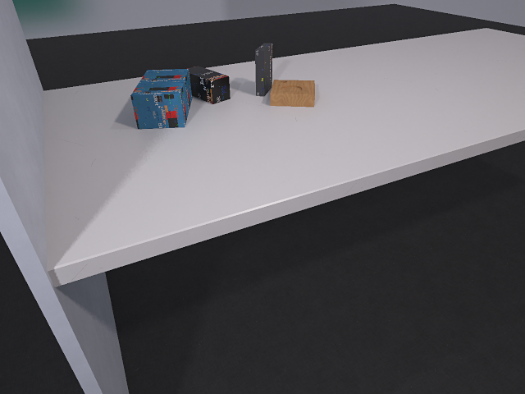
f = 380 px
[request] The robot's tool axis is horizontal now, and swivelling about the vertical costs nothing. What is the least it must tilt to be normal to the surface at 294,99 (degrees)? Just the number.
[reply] 0
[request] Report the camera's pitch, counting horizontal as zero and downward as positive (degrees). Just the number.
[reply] 34
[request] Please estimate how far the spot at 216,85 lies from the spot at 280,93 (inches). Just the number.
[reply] 5.6
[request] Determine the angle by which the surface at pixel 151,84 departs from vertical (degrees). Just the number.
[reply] 90
